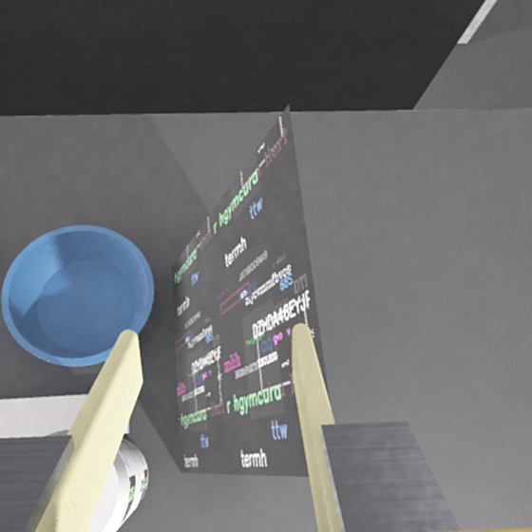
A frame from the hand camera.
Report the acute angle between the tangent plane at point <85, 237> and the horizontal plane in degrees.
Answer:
82
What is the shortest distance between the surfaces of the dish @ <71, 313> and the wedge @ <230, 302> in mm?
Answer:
19
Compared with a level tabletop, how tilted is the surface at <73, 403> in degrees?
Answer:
0
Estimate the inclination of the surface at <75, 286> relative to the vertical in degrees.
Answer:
90
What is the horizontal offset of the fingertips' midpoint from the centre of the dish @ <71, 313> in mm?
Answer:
113
